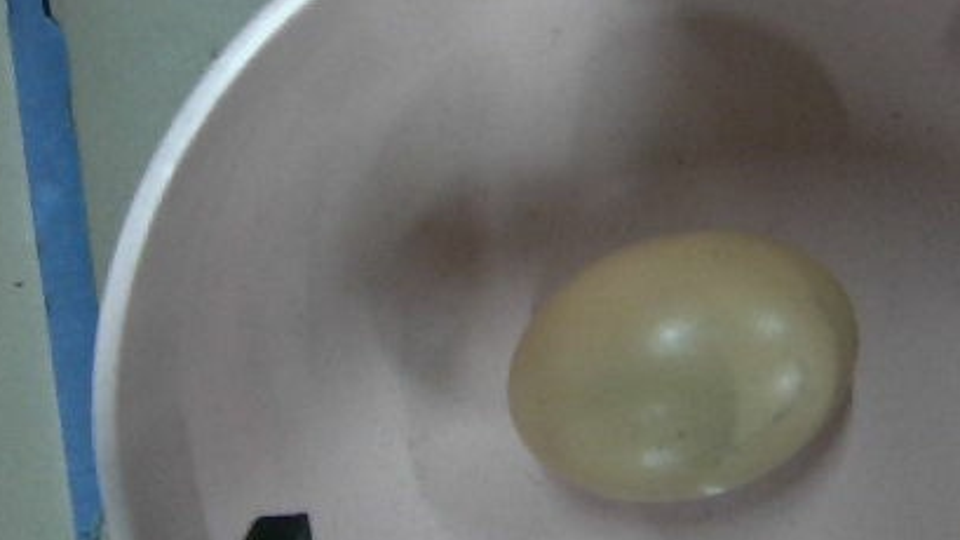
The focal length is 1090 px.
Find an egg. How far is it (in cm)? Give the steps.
Pixel: (691, 358)
Opposite edges: (510, 367), (853, 367)
Apparent span = 853 - 510 = 343 px
Real span: about 5.5 cm
Distance from the camera = focal length * real span / apparent span = 1090 * 5.5 / 343 = 17.5 cm
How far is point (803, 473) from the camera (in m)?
0.200
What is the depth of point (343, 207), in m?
0.176
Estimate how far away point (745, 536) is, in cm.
19.9
